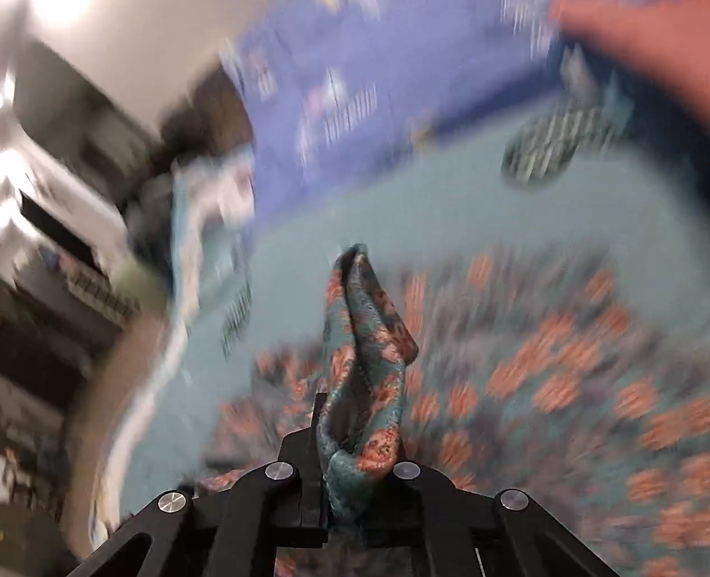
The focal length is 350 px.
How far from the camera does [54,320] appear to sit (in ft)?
9.279

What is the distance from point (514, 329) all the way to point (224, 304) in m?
0.656

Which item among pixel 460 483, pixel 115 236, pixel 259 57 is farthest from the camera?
pixel 115 236

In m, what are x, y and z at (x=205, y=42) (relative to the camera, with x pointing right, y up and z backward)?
(-0.573, 0.995, -1.032)

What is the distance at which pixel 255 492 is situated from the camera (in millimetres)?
66

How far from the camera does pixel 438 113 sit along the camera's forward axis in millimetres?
500

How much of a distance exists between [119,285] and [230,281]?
23.83 inches

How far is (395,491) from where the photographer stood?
0.240 feet

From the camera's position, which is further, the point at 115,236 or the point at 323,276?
the point at 115,236

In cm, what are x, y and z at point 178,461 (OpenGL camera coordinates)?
(-31.9, -30.9, -51.3)

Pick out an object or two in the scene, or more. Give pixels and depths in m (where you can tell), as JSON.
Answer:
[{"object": "teal bedspread", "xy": [397, 211], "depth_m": 0.333}, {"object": "floral garment", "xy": [362, 368]}]

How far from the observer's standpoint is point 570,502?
11.0cm

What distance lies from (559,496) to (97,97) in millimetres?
4221

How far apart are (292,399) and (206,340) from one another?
52.3 cm

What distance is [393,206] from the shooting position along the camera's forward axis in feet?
1.131

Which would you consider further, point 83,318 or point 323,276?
point 83,318

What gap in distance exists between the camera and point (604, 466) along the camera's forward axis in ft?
0.359

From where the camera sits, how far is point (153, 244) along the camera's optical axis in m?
1.008
